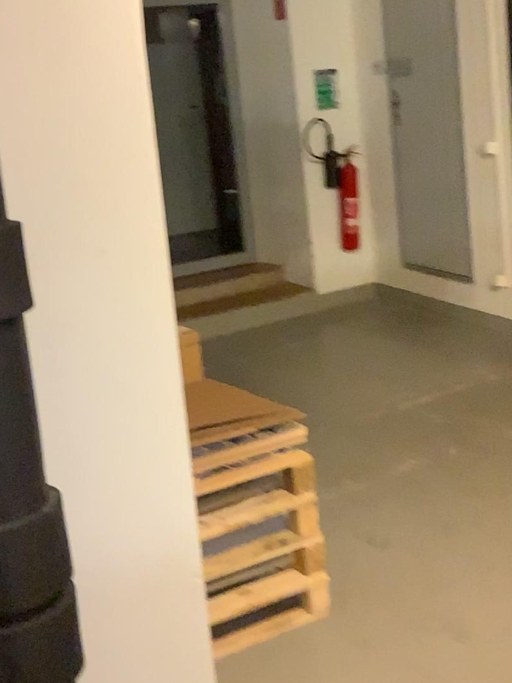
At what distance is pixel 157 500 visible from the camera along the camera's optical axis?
2084 mm

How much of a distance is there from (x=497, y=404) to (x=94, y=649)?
10.1 feet

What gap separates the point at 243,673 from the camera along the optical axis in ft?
9.54

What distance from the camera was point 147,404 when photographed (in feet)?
6.63

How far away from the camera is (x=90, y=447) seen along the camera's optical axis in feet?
6.68

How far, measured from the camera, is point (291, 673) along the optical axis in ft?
9.47

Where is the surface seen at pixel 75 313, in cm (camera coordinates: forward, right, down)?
(196, -34, -5)

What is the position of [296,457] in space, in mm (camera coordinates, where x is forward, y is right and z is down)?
(3072, 121, 343)

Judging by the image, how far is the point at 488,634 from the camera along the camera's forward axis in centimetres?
296

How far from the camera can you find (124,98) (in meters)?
1.88

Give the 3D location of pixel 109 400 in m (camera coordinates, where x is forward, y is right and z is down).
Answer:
(2.01, -0.29, 0.11)

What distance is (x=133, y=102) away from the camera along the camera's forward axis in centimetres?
190

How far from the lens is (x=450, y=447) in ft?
14.3
